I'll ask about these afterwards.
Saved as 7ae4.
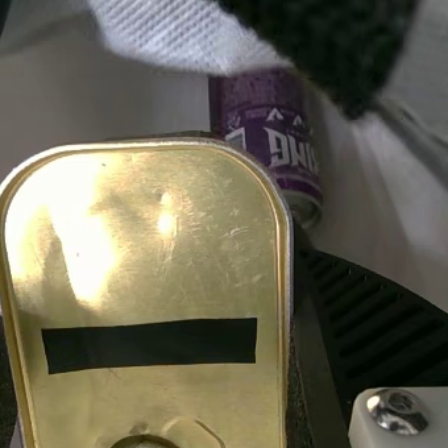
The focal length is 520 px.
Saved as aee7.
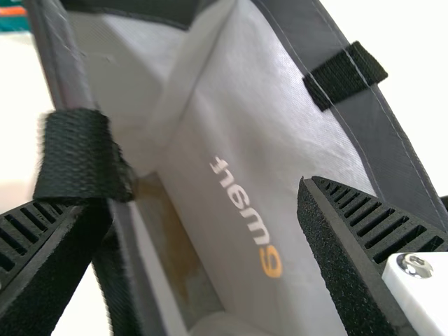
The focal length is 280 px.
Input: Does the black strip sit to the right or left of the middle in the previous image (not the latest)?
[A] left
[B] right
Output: A
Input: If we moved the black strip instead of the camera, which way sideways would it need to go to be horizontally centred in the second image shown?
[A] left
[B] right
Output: A
